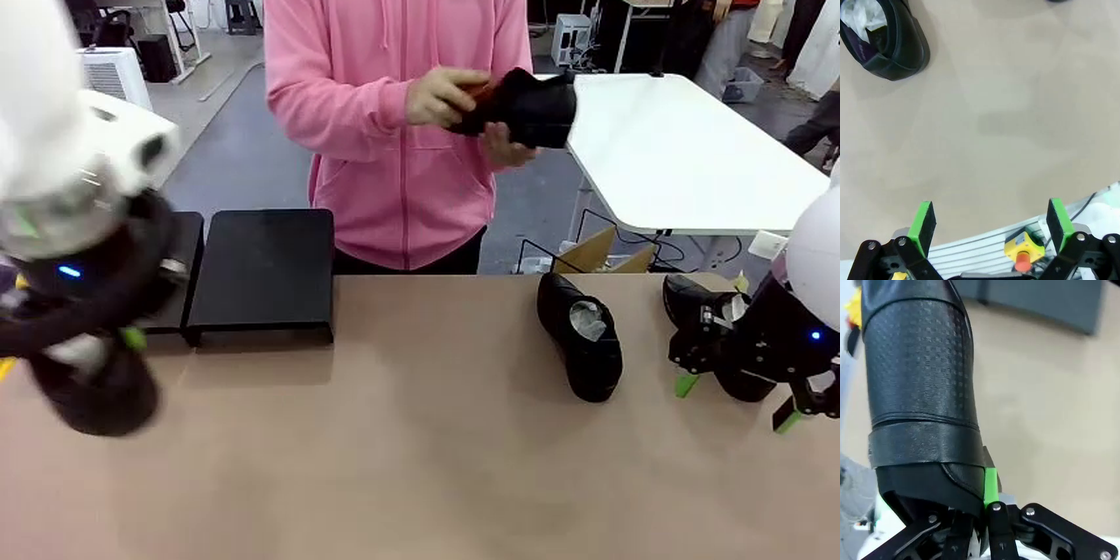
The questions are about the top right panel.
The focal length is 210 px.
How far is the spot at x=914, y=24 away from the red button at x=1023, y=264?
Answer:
0.509 metres
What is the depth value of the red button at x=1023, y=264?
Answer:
0.425 metres
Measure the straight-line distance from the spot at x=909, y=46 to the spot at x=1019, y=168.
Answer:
0.221 metres
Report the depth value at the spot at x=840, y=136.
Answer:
0.336 metres
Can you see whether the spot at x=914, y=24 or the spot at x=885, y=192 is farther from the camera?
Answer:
the spot at x=885, y=192
